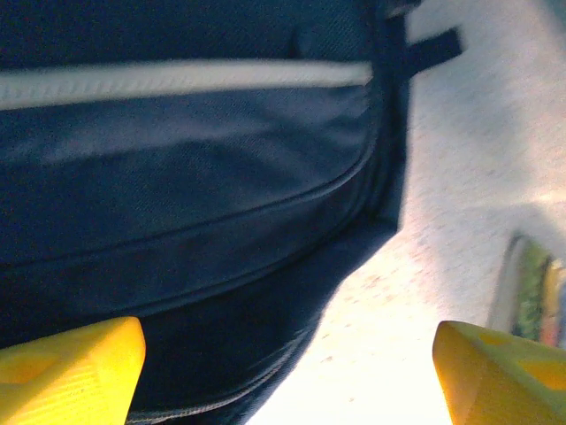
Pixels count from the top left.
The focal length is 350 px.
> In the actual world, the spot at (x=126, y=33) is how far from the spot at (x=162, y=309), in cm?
That's roughly 10.9 cm.
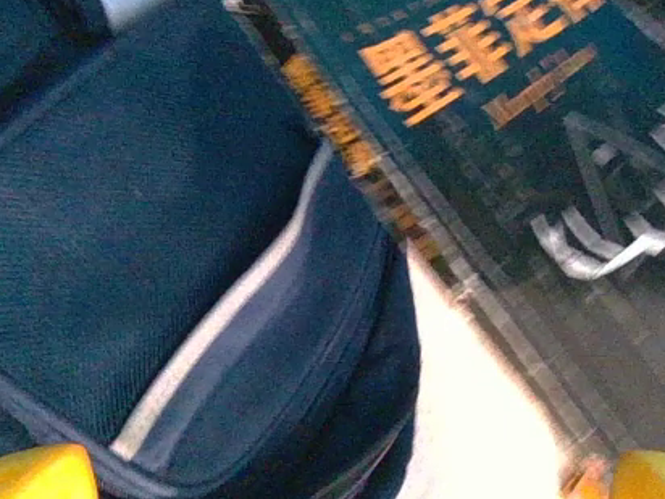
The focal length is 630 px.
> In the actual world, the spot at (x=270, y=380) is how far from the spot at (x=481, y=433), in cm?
That's roughly 28.5 cm.
